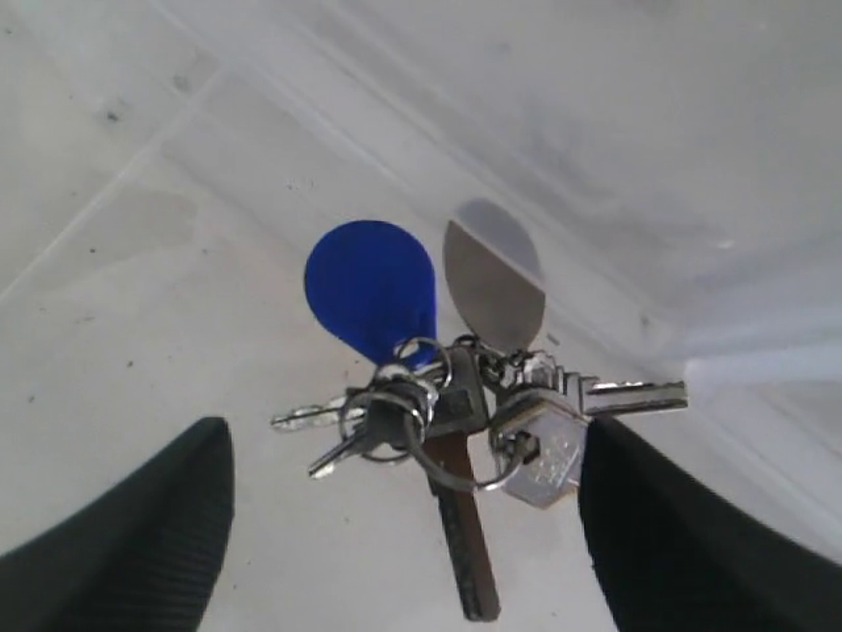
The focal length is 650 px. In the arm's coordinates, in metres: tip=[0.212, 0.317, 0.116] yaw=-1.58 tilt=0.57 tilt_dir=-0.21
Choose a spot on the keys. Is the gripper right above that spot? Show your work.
Keys: pixel (447, 395)
Spot straight below the gripper: (400, 451)
Gap right in the image ≈ 0.013 m
Gap up in the image ≈ 0.012 m
Image right, in the arm's axes = (cos(yaw), sin(yaw)) = (cos(-1.58), sin(-1.58)) = (-0.009, -1.000)
Image up, in the arm's axes = (-sin(yaw), cos(yaw)) = (1.000, -0.009)
Move = gap right × image right + gap up × image up = 0.013 × (-0.009, -1.000) + 0.012 × (1.000, -0.009) = (0.012, -0.013) m
Goal = tip + move = (0.212, 0.317) + (0.012, -0.013) = (0.224, 0.304) m
Distance to move = √(0.012² + (-0.013)²) = 0.018 m
Lined up (within 0.02 m)? 0.018 < 0.02, so yes
